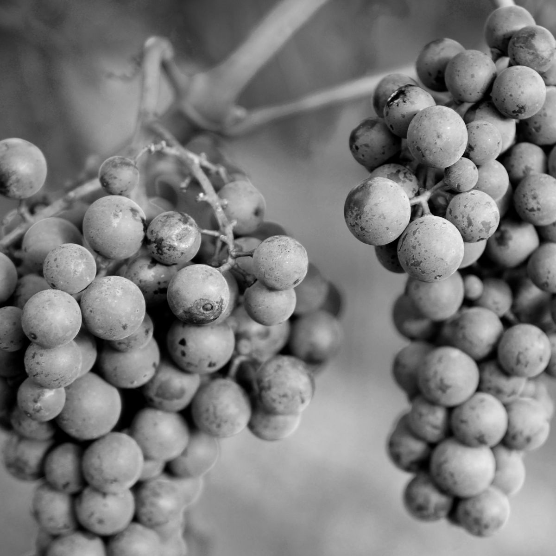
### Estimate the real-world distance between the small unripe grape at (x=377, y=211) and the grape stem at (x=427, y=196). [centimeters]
1.5

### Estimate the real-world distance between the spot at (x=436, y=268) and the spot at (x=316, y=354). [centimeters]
5.5

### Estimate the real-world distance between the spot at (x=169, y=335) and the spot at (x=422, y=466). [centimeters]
7.1

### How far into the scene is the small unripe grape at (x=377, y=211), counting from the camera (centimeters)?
17.7

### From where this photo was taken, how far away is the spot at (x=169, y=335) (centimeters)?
20.0

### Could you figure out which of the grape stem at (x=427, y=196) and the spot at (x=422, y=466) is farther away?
spot at (x=422, y=466)

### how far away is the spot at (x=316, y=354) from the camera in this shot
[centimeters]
22.4

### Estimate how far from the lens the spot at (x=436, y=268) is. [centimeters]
17.7

